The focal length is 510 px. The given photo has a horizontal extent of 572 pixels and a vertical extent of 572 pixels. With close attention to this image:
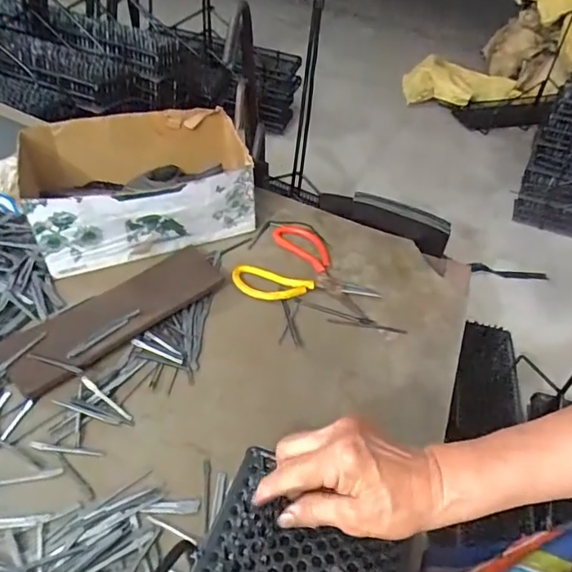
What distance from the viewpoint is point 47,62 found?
1208 millimetres

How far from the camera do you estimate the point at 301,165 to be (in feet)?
4.46

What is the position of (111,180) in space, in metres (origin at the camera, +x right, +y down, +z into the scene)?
(-0.265, -0.161, 0.791)

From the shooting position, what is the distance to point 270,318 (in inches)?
24.87

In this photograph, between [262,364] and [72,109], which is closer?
[262,364]

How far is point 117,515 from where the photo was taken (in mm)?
459

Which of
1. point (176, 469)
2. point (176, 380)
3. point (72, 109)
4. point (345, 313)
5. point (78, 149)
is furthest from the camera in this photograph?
point (72, 109)

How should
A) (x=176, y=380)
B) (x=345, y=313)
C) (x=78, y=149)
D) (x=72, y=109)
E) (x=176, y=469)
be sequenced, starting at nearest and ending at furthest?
(x=176, y=469)
(x=176, y=380)
(x=345, y=313)
(x=78, y=149)
(x=72, y=109)

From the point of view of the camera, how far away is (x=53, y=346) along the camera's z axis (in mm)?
569

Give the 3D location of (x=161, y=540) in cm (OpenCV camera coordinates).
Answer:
(-10.6, 21.7, 44.8)

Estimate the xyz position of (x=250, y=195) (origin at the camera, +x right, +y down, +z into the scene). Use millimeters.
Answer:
(-48, -123, 698)

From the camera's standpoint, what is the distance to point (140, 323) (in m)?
0.60

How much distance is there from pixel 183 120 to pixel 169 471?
20.28 inches

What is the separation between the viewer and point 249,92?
0.69m

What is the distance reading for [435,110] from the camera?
2.16m

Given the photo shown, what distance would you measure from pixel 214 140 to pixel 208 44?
1.63 meters

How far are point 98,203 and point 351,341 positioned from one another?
0.34 meters

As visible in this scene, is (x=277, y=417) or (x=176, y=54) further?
(x=176, y=54)

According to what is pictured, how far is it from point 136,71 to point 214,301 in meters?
0.95

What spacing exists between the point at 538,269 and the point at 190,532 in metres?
1.38

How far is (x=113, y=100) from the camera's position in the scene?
1196 millimetres

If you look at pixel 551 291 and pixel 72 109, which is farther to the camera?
pixel 551 291

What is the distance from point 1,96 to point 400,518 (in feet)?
3.58
